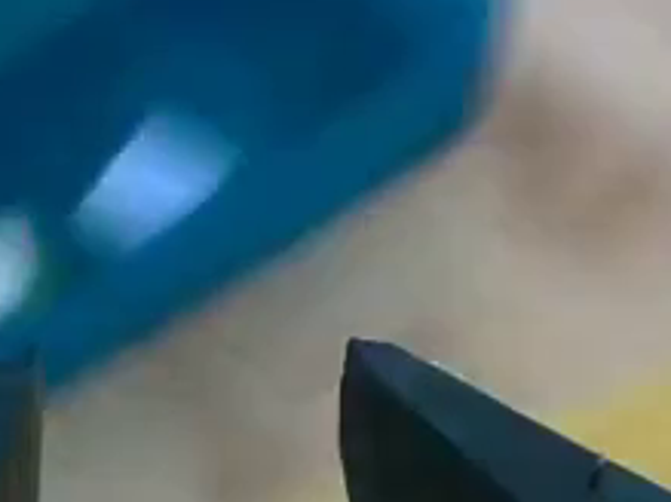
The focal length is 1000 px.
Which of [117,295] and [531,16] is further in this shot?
[531,16]

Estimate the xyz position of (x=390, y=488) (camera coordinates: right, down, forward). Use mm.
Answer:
(5, 22, 95)

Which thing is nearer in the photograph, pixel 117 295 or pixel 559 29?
pixel 117 295

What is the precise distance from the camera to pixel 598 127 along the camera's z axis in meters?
0.37

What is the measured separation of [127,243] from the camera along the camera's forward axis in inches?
14.94

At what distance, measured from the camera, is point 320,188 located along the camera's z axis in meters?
0.35

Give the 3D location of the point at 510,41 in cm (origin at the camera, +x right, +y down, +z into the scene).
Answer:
(6.2, -7.8, 38.8)

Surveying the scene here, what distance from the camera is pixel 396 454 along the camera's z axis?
93 mm

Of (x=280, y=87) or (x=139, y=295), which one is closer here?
(x=139, y=295)

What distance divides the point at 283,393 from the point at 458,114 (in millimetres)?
116

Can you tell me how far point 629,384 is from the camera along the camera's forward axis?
0.33m

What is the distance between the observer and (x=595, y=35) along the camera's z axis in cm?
38.3

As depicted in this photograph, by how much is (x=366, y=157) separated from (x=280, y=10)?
0.10 m

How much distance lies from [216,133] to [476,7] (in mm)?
109

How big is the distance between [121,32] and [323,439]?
20.2 cm

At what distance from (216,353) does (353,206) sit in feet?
0.24

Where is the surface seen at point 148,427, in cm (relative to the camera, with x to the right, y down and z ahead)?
(-6.6, 6.2, 34.8)

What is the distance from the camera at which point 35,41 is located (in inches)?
17.10

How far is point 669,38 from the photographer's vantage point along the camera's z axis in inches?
14.84

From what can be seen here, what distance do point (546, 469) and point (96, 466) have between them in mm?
288

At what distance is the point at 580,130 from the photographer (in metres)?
0.37
